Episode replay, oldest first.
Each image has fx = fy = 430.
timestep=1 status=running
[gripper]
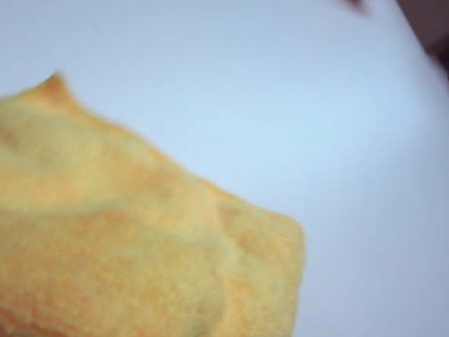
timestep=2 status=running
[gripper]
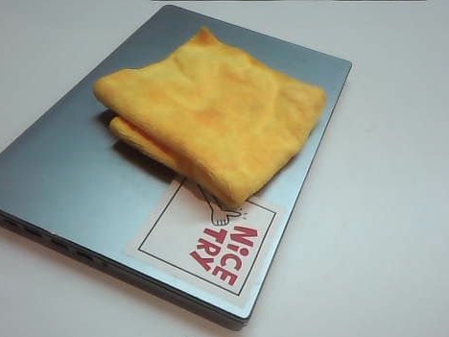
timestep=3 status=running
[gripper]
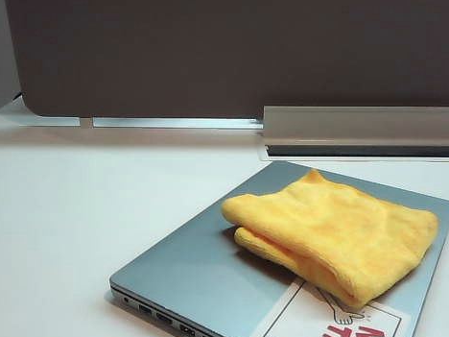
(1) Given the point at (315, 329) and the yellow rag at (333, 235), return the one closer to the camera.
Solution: From the camera's viewpoint, the closer of the point at (315, 329) and the yellow rag at (333, 235) is the point at (315, 329).
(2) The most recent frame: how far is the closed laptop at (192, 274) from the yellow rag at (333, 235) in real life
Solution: The yellow rag at (333, 235) and the closed laptop at (192, 274) are 5.1 inches apart.
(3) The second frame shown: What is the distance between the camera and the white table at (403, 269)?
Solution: The camera sees the white table at (403, 269) at a depth of 13.1 inches.
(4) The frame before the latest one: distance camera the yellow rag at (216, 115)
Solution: Measured from the camera, the yellow rag at (216, 115) is 14.4 inches away.
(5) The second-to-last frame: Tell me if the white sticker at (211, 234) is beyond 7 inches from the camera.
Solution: Yes.
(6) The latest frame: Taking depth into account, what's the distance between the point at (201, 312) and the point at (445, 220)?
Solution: Taking depth into account, the point at (201, 312) and the point at (445, 220) are 11.6 inches apart.
